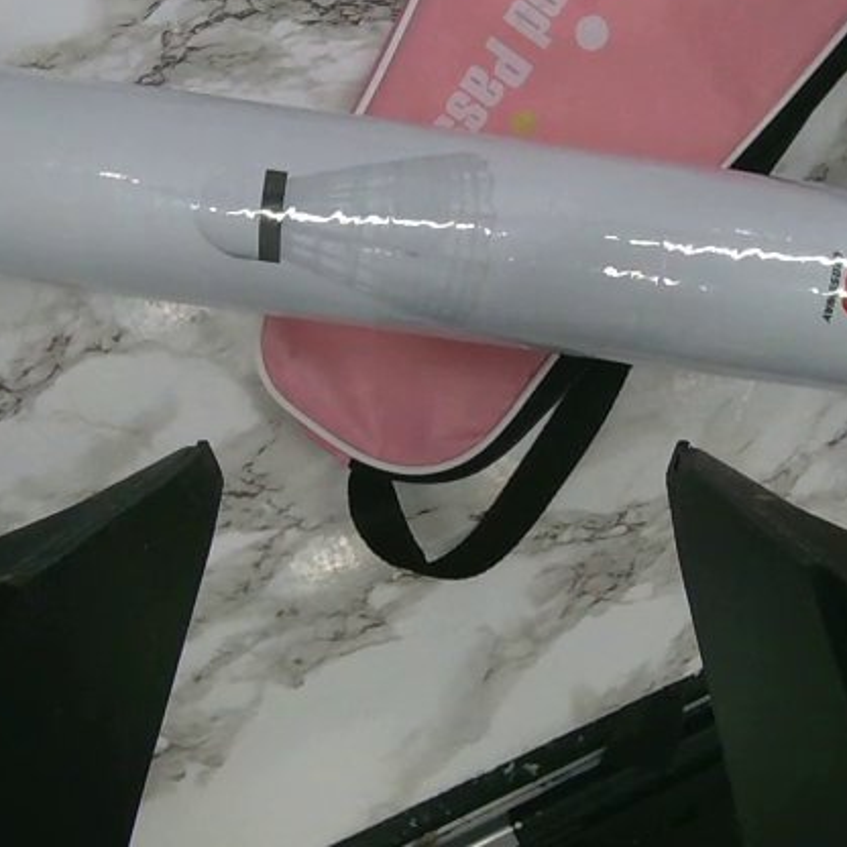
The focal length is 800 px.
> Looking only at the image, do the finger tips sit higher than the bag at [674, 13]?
Nope
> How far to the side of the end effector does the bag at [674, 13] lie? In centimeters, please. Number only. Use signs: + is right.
+8
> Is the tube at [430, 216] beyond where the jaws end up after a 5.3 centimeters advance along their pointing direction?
Yep
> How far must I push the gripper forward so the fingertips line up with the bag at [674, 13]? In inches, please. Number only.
8
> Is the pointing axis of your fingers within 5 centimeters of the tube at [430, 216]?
Yep
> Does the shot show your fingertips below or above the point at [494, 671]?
Above
